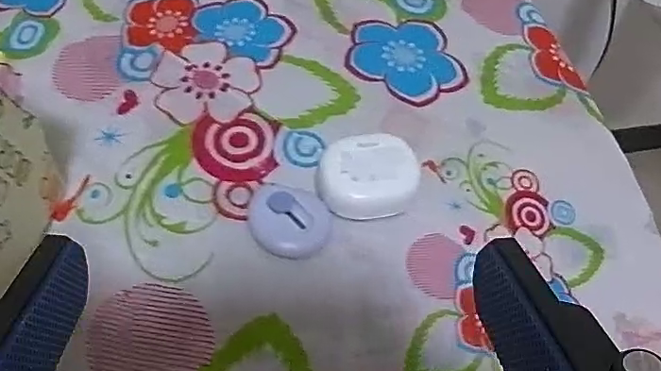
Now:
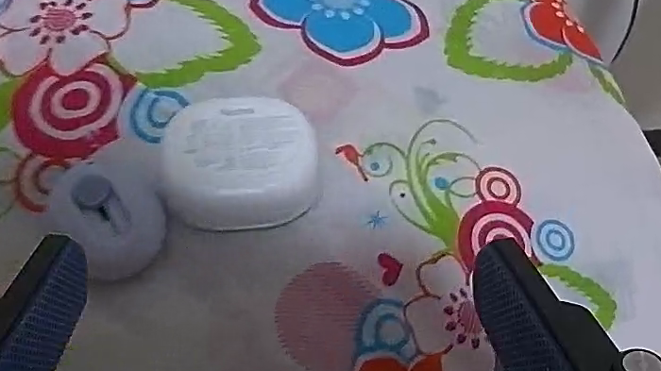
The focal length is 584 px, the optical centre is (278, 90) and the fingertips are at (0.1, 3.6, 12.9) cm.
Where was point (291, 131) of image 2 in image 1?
[404, 155]
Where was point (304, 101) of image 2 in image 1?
[399, 133]
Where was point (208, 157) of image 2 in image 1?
[357, 174]
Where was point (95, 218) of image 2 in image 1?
[287, 219]
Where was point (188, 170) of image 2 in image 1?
[345, 184]
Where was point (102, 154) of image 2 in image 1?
[272, 177]
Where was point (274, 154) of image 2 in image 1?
[397, 170]
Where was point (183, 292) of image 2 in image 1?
[347, 258]
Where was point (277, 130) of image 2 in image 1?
[395, 155]
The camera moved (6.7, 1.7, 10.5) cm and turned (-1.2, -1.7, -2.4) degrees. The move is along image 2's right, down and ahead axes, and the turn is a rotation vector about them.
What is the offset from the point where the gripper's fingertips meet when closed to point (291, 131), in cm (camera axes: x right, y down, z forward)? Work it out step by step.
Same point in image 1: (404, 155)
Lens distortion: small
With the camera's turn undone = (404, 155) rotated by (1.2, 1.7, 2.4) degrees = (419, 149)
Shift in x = 419 - 291 = 128 px
Pixels from centre = 419 - 278 = 141 px
Depth = (focal length * move right - pixels from centre * move ahead) / shift = (584 * 6.7 - 141 * 10.5) / 128 = (3912.8 - 1480.5) / 128 = 2432.3 / 128 = 19.0 cm
Right of the camera = (x - centre x) * depth / focal length = (291 - 278) * 19.0 / 584 = 0.4 cm
Down from the camera = (y - centre y) * depth / focal length = (131 - 90) * 19.0 / 584 = 1.3 cm
Offset = (right, down, depth) - fingertips = (0.4, 1.3, 19.0) - (0.1, 3.6, 12.9) = (0.3, -2.3, 6.1) cm
Is that point where the fingertips would close? no
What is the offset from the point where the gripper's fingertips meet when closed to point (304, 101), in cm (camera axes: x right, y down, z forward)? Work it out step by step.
Same point in image 1: (399, 133)
Lens distortion: small
With the camera's turn undone = (399, 133) rotated by (1.2, 1.7, 2.4) degrees = (415, 126)
Shift in x = 415 - 304 = 111 px
Pixels from centre = 415 - 278 = 137 px
Depth = (focal length * move right - pixels from centre * move ahead) / shift = (584 * 6.7 - 137 * 10.5) / 111 = (3912.8 - 1438.5) / 111 = 2474.3 / 111 = 22.3 cm
Right of the camera = (x - centre x) * depth / focal length = (304 - 278) * 22.3 / 584 = 1.0 cm
Down from the camera = (y - centre y) * depth / focal length = (101 - 90) * 22.3 / 584 = 0.4 cm
Offset = (right, down, depth) - fingertips = (1.0, 0.4, 22.3) - (0.1, 3.6, 12.9) = (0.9, -3.2, 9.4) cm
Is that point where the fingertips would close? no
